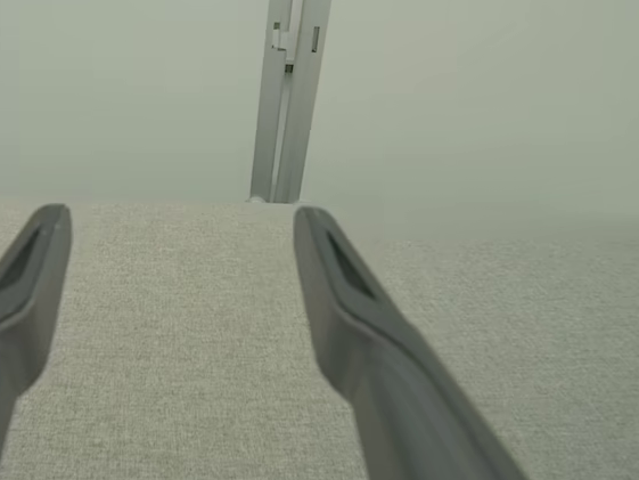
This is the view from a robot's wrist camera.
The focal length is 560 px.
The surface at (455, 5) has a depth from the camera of 802 millimetres.
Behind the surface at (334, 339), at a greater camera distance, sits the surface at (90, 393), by 192 millimetres.
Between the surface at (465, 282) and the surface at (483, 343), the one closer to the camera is the surface at (483, 343).
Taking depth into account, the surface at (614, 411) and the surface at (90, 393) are 284 millimetres apart.
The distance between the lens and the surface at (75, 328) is 321 millimetres.
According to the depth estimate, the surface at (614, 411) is 356 millimetres from the camera.
